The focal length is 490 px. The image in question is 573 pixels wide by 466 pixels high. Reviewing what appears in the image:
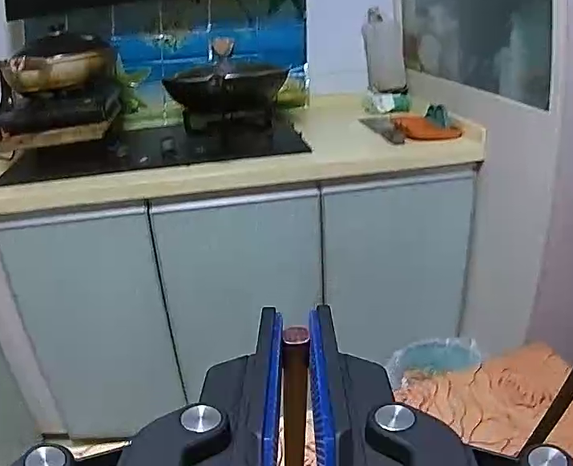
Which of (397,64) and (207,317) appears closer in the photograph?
(207,317)

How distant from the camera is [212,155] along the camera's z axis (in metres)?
1.096

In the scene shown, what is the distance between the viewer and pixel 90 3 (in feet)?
3.874

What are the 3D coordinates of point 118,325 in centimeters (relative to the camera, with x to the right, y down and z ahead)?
(-39.5, 22.0, 110.5)

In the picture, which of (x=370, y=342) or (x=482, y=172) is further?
(x=370, y=342)

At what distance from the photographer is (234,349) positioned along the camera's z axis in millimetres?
1186

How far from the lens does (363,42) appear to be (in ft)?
4.839

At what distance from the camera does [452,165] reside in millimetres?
1080

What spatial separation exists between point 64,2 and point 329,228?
0.947 metres

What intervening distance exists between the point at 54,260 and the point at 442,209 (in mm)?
892

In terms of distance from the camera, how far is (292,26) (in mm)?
1418

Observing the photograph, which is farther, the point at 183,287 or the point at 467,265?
the point at 467,265

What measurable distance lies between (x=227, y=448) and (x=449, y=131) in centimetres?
116.6

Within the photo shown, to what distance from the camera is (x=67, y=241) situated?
0.994 m

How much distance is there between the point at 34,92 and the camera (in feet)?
3.430

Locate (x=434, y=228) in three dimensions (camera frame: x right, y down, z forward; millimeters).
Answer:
(351, -9, 1138)

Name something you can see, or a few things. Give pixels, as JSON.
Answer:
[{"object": "reddish-brown chopstick", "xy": [294, 457]}]

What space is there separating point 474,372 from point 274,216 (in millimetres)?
594
